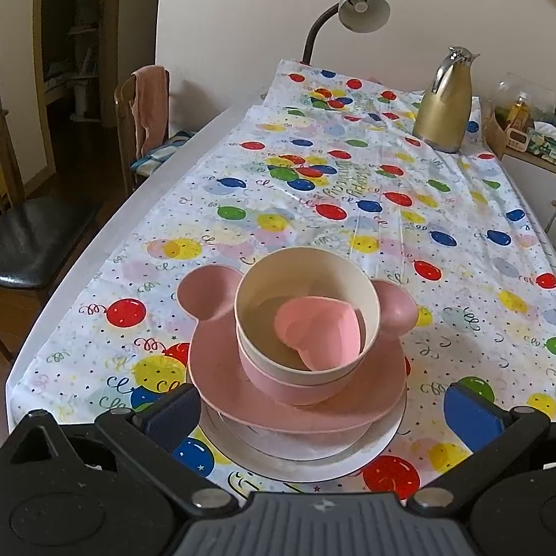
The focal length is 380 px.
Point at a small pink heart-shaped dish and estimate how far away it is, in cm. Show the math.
Position in the image: (321, 325)
Edges: (278, 338), (359, 326)
Apparent size = √((359 - 278)² + (338 - 326)²) = 82 px
Actual size ≈ 6.9 cm
Distance from the camera = focal length × actual size / apparent size = 380 × 6.9 / 82 = 32.0 cm
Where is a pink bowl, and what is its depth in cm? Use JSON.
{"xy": [296, 384], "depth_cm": 28.5}
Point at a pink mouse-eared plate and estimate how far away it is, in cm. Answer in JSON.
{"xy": [210, 294], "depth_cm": 38.2}
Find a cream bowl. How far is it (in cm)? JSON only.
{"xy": [251, 303], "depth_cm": 30.8}
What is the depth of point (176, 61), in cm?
122.6
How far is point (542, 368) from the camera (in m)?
0.45
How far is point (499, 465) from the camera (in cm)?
6.8
